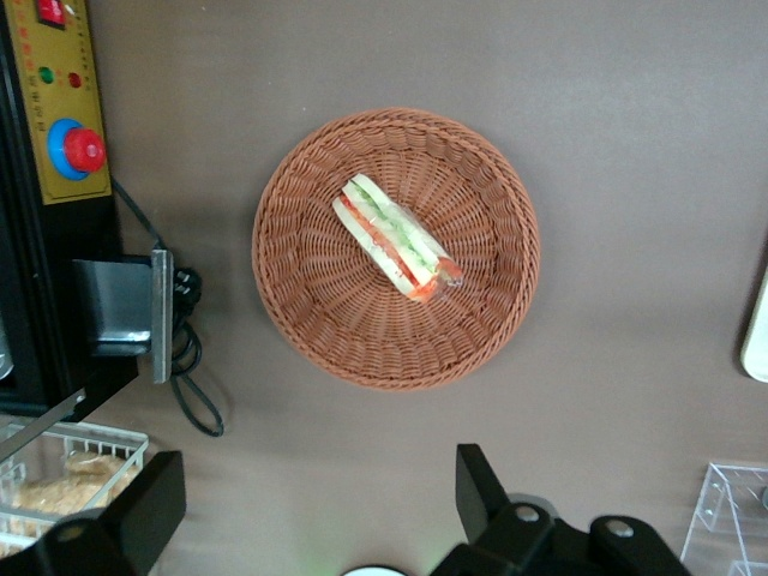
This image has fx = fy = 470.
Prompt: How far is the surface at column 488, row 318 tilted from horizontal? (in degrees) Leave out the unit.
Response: 60

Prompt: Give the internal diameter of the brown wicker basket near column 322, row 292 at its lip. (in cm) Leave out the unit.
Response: 27

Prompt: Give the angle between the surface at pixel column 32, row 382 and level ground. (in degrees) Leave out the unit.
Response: 7

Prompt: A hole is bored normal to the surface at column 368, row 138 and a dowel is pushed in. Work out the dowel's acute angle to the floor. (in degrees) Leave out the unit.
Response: 31

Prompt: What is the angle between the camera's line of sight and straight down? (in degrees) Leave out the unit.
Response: 18

